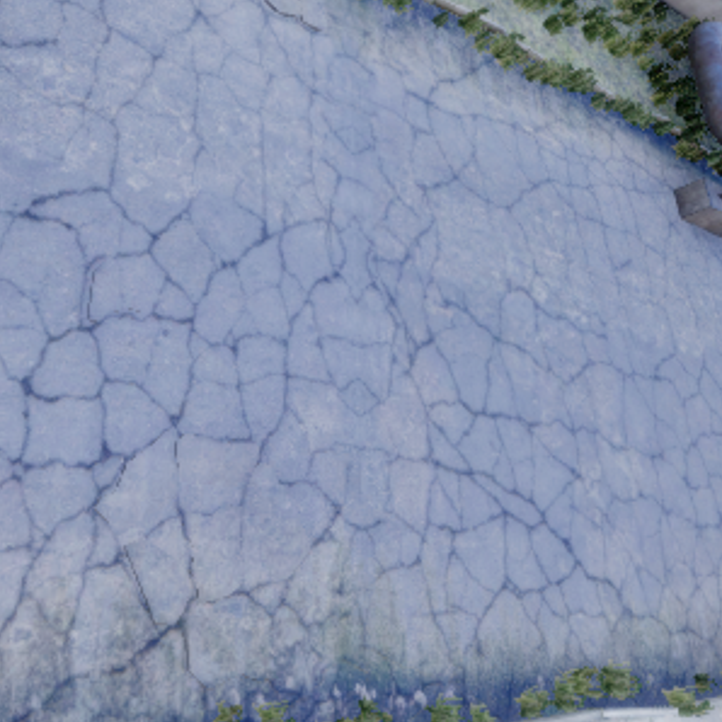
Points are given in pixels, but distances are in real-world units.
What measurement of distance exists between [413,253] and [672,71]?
377 inches

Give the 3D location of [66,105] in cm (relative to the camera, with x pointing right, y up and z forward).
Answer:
(-272, 236, 672)

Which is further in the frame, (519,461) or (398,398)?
(519,461)

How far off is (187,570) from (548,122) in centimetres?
864

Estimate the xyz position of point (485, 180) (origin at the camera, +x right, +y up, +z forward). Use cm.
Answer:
(170, 251, 1040)

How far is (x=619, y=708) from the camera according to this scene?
364 inches

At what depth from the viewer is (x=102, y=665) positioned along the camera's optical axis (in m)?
6.07

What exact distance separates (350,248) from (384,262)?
487mm

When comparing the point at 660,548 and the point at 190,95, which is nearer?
the point at 190,95

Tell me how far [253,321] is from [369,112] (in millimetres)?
3406

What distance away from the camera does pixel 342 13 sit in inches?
371

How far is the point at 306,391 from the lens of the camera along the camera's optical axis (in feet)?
25.4

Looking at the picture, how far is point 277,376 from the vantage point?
755 centimetres

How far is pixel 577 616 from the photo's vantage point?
938 cm

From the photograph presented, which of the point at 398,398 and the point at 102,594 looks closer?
the point at 102,594

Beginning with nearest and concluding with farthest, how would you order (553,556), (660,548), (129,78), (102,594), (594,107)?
(102,594) → (129,78) → (553,556) → (660,548) → (594,107)

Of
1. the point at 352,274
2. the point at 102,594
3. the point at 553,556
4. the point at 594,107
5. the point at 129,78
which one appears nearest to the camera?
the point at 102,594

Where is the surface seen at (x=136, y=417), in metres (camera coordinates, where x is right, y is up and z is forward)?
(-1.87, -0.42, 6.58)

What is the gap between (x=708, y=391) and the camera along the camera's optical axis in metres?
12.5

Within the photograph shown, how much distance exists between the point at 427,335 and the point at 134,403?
11.9ft

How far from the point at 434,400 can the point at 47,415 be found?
13.8 ft

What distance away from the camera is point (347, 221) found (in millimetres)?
8596

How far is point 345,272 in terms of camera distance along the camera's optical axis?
27.6 feet
